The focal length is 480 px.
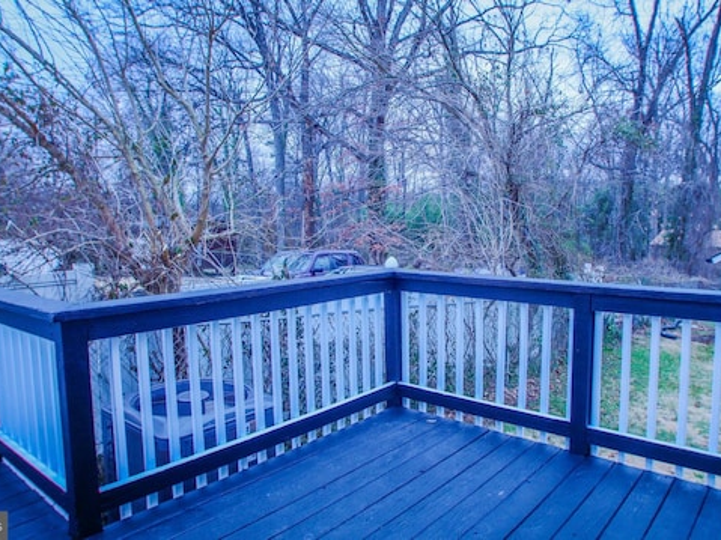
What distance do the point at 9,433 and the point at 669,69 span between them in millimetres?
11442

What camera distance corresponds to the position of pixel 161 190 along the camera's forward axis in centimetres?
455

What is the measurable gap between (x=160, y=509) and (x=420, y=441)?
4.33 feet

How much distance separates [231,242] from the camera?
504 centimetres

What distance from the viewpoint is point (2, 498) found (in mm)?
2255

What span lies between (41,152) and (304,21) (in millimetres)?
3077

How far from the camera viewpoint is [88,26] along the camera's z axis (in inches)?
166

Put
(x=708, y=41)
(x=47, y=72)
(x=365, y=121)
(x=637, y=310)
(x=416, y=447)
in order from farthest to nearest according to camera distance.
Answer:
1. (x=708, y=41)
2. (x=365, y=121)
3. (x=47, y=72)
4. (x=416, y=447)
5. (x=637, y=310)

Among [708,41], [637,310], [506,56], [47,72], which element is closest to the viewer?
[637,310]

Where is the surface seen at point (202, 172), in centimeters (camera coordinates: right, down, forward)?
(-152, -96, 485)

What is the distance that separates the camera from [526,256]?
6104 mm

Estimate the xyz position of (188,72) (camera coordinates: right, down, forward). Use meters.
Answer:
(-1.73, -2.02, 5.08)

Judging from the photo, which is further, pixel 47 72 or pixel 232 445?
pixel 47 72

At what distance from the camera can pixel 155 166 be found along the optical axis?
4785 millimetres

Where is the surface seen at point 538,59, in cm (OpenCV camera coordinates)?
(218, -257, 569)

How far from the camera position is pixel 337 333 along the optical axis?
285cm

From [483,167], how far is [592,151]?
1817mm

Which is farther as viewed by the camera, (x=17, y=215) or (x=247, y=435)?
(x=17, y=215)

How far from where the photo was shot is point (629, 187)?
326 inches

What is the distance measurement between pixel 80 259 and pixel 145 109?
1.59m

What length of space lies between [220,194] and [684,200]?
9486 millimetres

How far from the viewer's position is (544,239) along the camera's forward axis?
6.20 m

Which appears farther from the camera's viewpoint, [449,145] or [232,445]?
[449,145]
